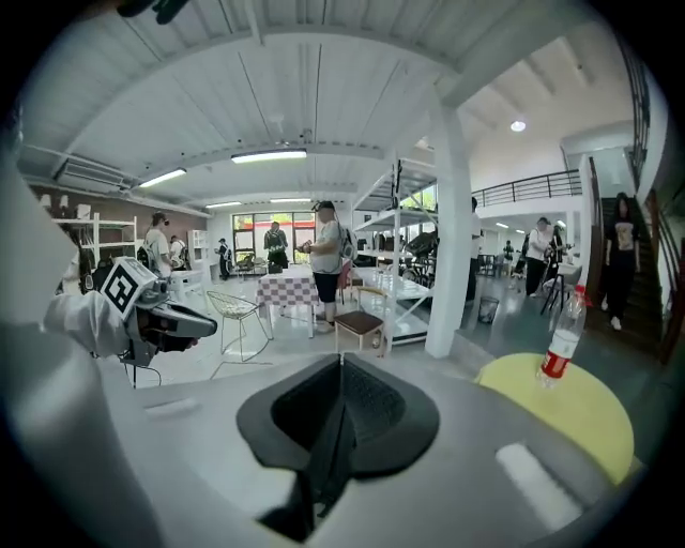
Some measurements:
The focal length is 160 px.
### Assess if the spot at pixel <260, 183> is at a larger distance from the camera than the spot at pixel <277, 345>. Write 1 for yes and 0 for no.
1

### What's the range from the camera to the spot at pixel <344, 174>?
Roughly 3.5 m.

### The spot at pixel <305, 141>: less than 5 m from camera? Write 1 for yes and 0 for no.
1

### Please tell me the depth of the spot at pixel <350, 337> as seen from the camera.
Roughly 1.9 m.

### How far is the spot at pixel <446, 248> from where the picture was taken?
Roughly 1.3 m.

### Checking: how far is the spot at pixel <382, 180> from my camera right now?
Roughly 1.6 m.

### How much distance lies between the spot at pixel <350, 337> and the spot at pixel <382, 180>, point to point?
Roughly 1.9 m.

